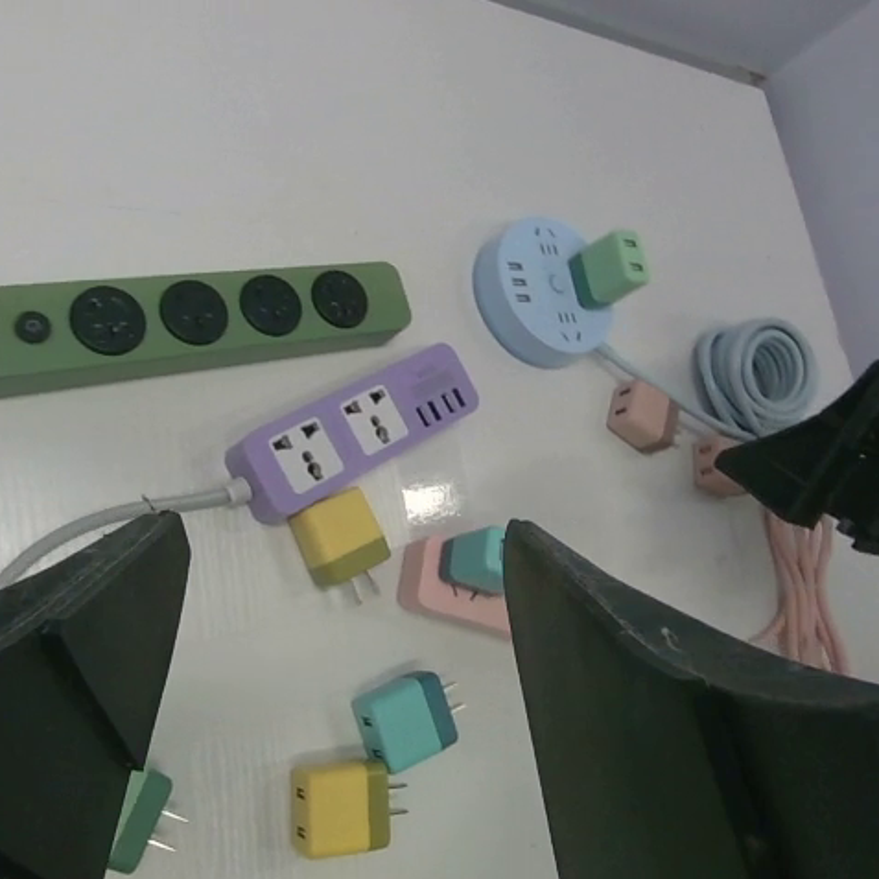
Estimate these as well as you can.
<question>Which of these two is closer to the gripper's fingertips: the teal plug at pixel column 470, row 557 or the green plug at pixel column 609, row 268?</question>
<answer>teal plug</answer>
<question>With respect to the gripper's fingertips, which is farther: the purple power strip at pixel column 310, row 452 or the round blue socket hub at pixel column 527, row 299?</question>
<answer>round blue socket hub</answer>
